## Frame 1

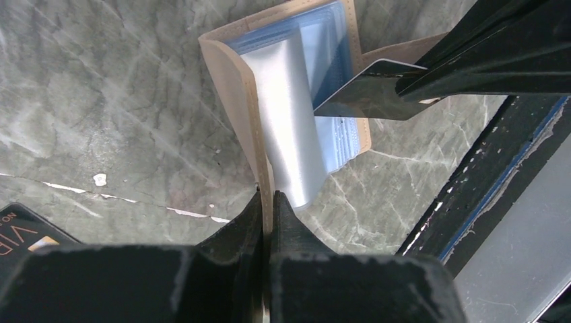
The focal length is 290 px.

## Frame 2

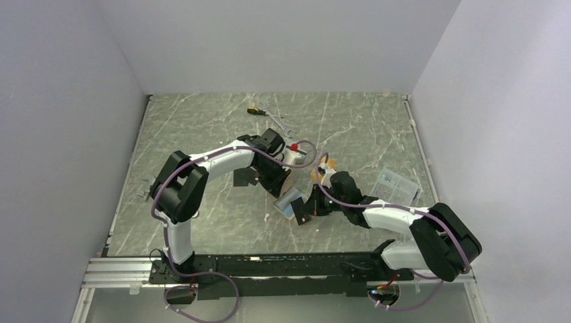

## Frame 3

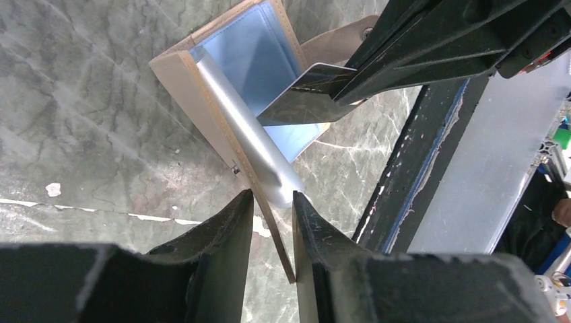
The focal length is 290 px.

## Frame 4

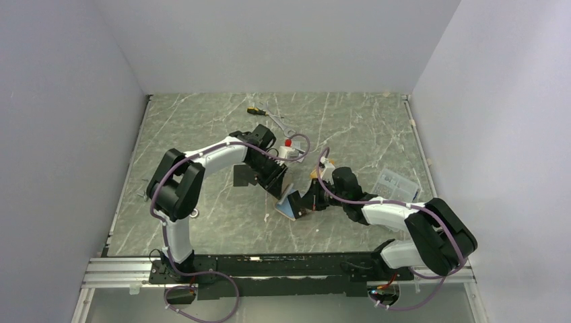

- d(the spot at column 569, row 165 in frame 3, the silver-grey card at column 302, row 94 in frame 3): 93.2 centimetres.
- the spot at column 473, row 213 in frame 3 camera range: 49.8 centimetres.
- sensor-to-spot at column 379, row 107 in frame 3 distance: 26.0 centimetres.
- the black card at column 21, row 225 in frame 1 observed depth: 14.1 centimetres.
